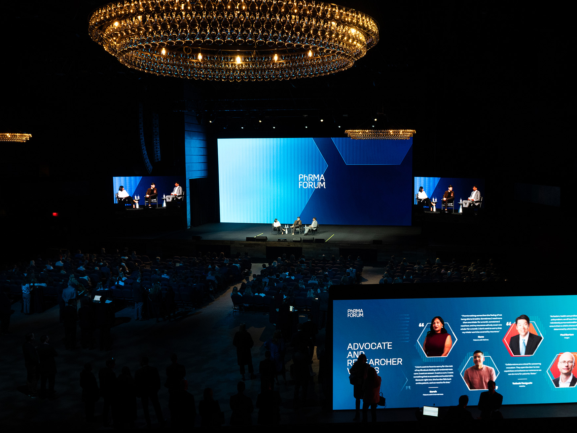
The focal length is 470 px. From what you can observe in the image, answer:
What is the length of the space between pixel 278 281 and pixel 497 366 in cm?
692

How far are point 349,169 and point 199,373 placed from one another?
1876 cm

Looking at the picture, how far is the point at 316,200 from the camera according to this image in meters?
27.1

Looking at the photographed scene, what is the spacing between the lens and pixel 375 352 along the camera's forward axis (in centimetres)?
765

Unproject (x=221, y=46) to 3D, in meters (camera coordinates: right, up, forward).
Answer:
(-0.78, 2.00, 5.52)

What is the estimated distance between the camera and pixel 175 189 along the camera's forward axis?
81.4 ft

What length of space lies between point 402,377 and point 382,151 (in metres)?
19.8

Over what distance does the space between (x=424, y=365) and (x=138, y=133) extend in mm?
18176

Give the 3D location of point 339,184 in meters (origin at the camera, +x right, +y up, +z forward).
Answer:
(2.97, 1.86, 26.74)

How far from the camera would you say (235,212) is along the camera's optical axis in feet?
93.5

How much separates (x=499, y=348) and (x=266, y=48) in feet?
19.7

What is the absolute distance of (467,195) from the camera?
1979 centimetres

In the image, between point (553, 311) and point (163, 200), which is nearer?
point (553, 311)

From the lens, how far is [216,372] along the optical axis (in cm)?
954

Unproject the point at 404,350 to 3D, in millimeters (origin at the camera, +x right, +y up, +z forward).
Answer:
(1929, -2231, 7652)

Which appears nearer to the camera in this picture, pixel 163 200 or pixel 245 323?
pixel 245 323

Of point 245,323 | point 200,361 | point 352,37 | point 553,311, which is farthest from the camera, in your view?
point 245,323

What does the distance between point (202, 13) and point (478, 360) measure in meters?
6.74

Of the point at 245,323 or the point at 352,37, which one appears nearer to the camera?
the point at 352,37

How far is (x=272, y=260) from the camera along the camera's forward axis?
19.5m

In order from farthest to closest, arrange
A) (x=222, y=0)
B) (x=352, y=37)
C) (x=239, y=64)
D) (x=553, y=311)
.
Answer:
(x=553, y=311), (x=239, y=64), (x=352, y=37), (x=222, y=0)

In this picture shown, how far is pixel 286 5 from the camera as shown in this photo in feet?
12.4

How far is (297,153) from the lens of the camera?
2725cm
